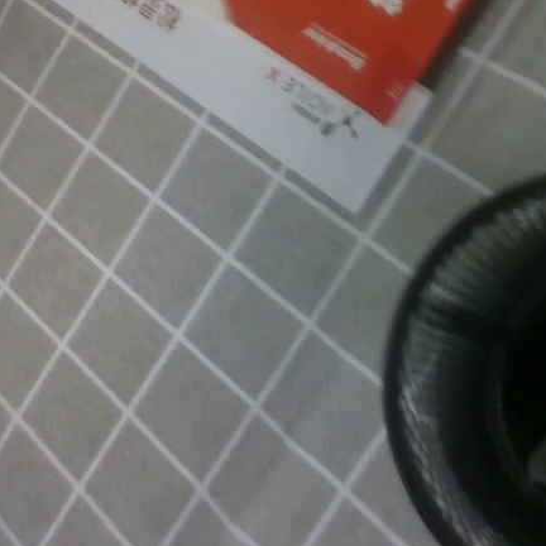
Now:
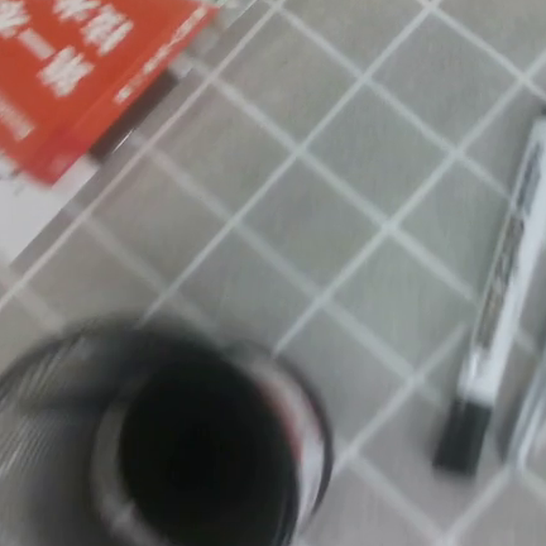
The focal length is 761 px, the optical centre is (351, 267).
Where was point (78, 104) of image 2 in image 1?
[408, 22]
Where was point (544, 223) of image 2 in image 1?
out of view
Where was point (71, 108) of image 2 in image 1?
[401, 27]
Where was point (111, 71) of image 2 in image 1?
out of view
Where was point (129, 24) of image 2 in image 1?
out of view
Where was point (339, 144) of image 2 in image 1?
out of view
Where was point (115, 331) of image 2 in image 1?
[539, 183]
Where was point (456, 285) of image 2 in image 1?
out of view
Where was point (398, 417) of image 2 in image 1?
out of view
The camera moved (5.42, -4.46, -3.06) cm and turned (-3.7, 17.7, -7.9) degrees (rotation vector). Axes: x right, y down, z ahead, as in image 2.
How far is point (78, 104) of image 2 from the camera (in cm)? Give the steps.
Match in image 1: (408, 22)
Lens distortion: small
Corrected for the turn = (408, 22) rotated by (3.7, -17.7, 7.9) degrees = (207, -45)
Parallax in y = -45 - 104 = -149 px
Pixels from centre = -45 - 267 = -312 px
Depth = (focal length * move down - pixels from centre * move ahead) / parallax = (761 * (-4.46) - (-312) * (-3.06)) / (-149) = (-3394.06 - 954.72) / (-149) = -4348.78 / (-149) = 29.2 cm
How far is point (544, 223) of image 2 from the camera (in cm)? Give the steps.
Match in image 1: out of view, so can't triangulate
Estimated depth ~ 27.8 cm
